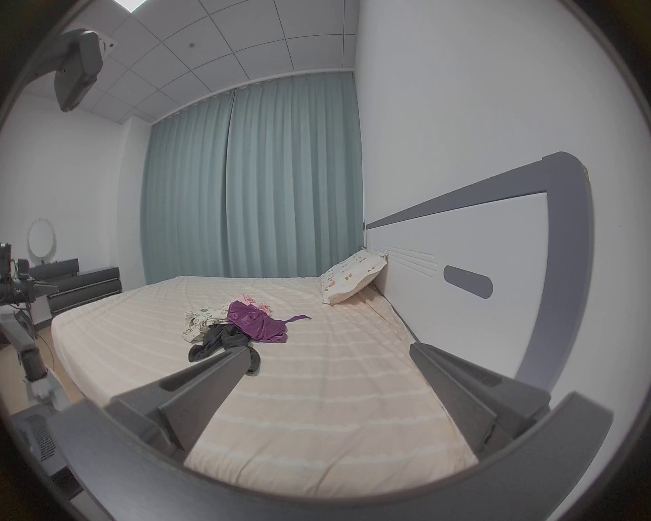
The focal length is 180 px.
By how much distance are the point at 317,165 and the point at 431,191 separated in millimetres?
1604

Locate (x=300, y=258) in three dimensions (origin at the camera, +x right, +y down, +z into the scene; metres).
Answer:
(-0.257, -0.024, 1.895)

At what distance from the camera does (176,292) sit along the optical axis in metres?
1.087

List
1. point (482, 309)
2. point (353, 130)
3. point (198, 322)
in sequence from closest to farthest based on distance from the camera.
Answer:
point (482, 309)
point (198, 322)
point (353, 130)

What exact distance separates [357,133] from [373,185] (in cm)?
94.0

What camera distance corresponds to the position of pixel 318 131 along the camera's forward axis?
1703mm

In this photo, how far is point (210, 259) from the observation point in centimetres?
195.2

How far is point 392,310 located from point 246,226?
5.767 ft

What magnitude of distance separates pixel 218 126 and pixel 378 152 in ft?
7.035

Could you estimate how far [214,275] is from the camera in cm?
196.7

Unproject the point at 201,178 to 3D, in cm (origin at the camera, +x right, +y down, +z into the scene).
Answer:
(-156.4, -105.2, 183.2)

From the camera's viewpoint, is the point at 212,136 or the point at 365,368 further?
the point at 212,136

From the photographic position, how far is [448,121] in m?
0.296

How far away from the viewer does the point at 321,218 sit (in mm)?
1846

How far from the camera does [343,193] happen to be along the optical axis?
5.911 ft

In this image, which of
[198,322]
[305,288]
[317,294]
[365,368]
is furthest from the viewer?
[305,288]

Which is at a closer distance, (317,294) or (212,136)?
(317,294)

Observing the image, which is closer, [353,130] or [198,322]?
[198,322]

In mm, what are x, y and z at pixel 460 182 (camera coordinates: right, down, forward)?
(294, -169, 300)

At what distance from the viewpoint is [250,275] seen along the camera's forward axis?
194.6 cm

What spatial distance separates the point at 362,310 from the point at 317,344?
33.2cm

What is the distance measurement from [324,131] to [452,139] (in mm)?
1850

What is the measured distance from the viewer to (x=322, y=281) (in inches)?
54.15
